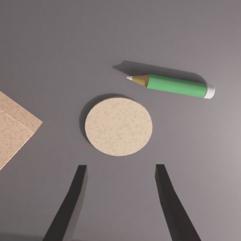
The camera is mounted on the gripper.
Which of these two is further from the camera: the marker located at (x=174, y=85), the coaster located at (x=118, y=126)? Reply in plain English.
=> Of the marker located at (x=174, y=85) and the coaster located at (x=118, y=126), the camera is farther from the coaster.
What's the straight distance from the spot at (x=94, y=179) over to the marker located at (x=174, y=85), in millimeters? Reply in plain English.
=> A straight line from the spot at (x=94, y=179) to the marker located at (x=174, y=85) would be 184 mm long.
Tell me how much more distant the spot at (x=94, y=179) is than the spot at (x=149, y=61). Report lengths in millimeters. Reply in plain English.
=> The spot at (x=94, y=179) is more remote from the camera than the spot at (x=149, y=61) by 85 mm.
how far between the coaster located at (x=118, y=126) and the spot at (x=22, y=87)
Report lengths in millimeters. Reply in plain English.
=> The coaster located at (x=118, y=126) and the spot at (x=22, y=87) sit about 122 mm from each other.
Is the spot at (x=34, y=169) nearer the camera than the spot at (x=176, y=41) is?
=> no
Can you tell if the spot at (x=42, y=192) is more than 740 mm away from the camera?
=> no
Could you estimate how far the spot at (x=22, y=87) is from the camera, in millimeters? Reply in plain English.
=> In this image, the depth of the spot at (x=22, y=87) is roughly 233 mm.
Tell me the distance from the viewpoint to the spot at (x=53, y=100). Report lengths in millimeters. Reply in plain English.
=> From where the picture was taken, the spot at (x=53, y=100) is about 240 mm away.
